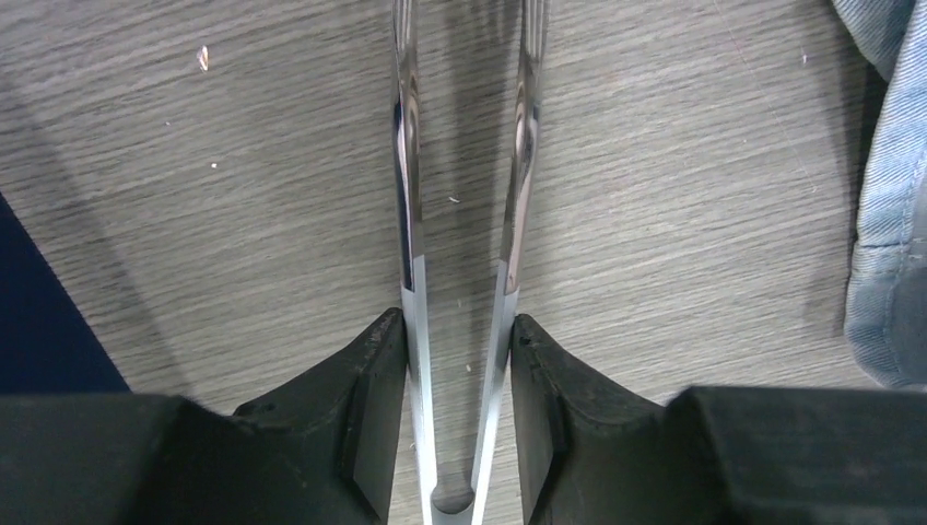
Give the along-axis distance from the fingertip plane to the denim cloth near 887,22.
About 38 millimeters, forward only.
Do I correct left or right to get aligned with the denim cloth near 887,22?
Hmm, right.
